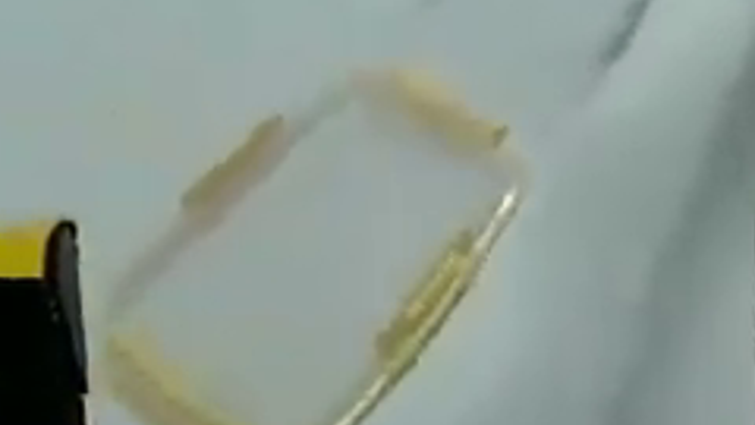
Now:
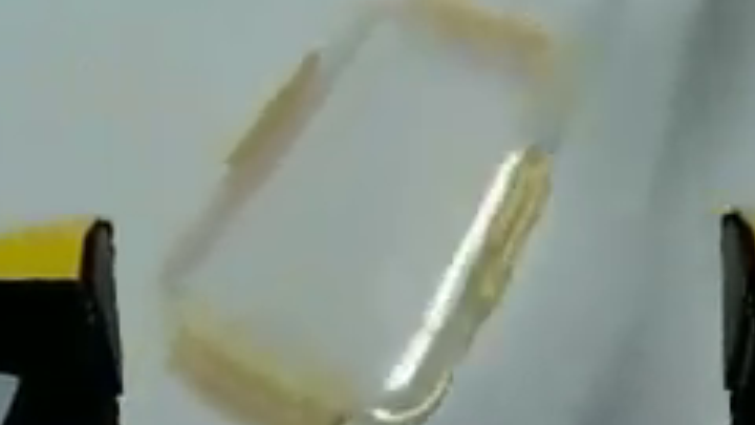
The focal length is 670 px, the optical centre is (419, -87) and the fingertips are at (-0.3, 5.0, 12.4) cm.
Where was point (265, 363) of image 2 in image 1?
[186, 388]
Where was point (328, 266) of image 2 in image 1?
[262, 311]
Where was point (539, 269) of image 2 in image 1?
[456, 346]
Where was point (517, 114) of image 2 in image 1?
[468, 201]
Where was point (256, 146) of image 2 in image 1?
[211, 191]
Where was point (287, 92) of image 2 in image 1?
[243, 151]
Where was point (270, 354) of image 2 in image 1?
[193, 381]
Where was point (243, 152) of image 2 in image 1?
[198, 195]
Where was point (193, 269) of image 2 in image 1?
[137, 299]
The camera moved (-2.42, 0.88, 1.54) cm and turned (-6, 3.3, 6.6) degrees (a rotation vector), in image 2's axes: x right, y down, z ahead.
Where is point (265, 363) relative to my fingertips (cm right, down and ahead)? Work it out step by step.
Same point in image 1: (186, 388)
Lens distortion: too large to triangulate
Depth by eye ~ 18.7 cm
Right of the camera ~ -5.3 cm
Down from the camera ~ 15.4 cm
From the fingertips = (right, down, depth) - fingertips = (-5.3, 15.4, 18.7) - (-0.3, 5.0, 12.4) = (-5.0, 10.4, 6.3) cm
Would closing now pinch that exact spot? no
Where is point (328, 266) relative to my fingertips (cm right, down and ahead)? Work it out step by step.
Same point in image 1: (262, 311)
Lens distortion: too large to triangulate
Depth by eye ~ 21.9 cm
Right of the camera ~ -3.3 cm
Down from the camera ~ 12.9 cm
From the fingertips = (right, down, depth) - fingertips = (-3.3, 12.9, 21.9) - (-0.3, 5.0, 12.4) = (-3.0, 7.9, 9.5) cm
Would closing now pinch that exact spot? no
